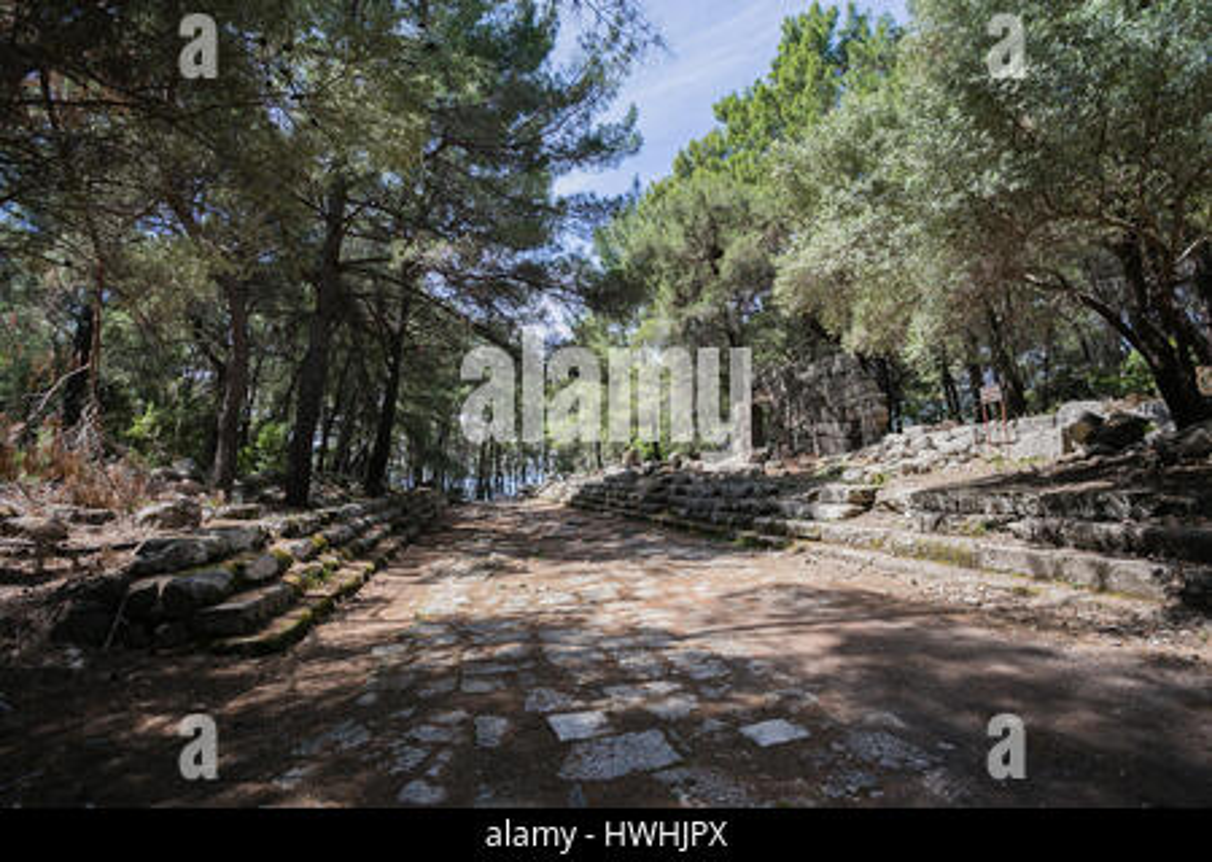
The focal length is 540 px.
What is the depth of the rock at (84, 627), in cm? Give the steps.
Edge pixels: (56, 624), (113, 624)
Physical size ≈ 33.3 cm
Size in the image = 113 - 56 = 57 px
Distance = focal length × physical size / size in the image = 540 × 33.3 / 57 = 315.5 cm
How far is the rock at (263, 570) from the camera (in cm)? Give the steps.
Edge pixels: (240, 576), (287, 557)
Physical size ≈ 38.2 cm
Size in the image = √((287 - 240)² + (576 - 557)²) = 51 px
Distance = focal length × physical size / size in the image = 540 × 38.2 / 51 = 404.5 cm
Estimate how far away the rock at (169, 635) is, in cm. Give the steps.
Edge pixels: (152, 638), (191, 635)
Physical size ≈ 23.4 cm
Size in the image = √((191 - 152)² + (638 - 635)²) = 39 px
Distance = focal length × physical size / size in the image = 540 × 23.4 / 39 = 324.0 cm
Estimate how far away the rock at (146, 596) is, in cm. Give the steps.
Edge pixels: (126, 610), (170, 577)
Physical size ≈ 33.9 cm
Size in the image = √((170 - 126)² + (610 - 577)²) = 55 px
Distance = focal length × physical size / size in the image = 540 × 33.9 / 55 = 332.8 cm
